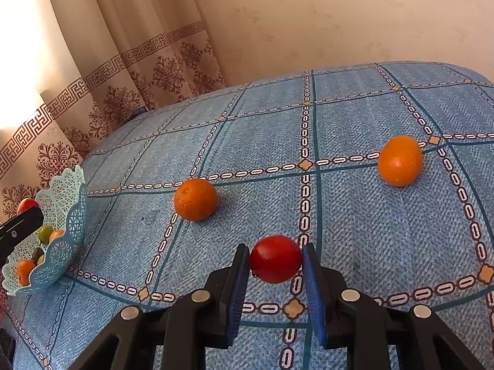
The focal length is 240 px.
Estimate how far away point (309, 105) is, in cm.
30.1
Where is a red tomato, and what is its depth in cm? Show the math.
Position in the image: (276, 256)
Edges: (256, 244), (295, 273)
Size in pixels = √((295 - 256)² + (273 - 244)²) = 49 px
True size ≈ 2.5 cm
Depth = focal length × true size / size in pixels = 240 × 2.5 / 49 = 12.2 cm
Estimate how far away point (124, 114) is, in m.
0.571
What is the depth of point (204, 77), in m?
0.986
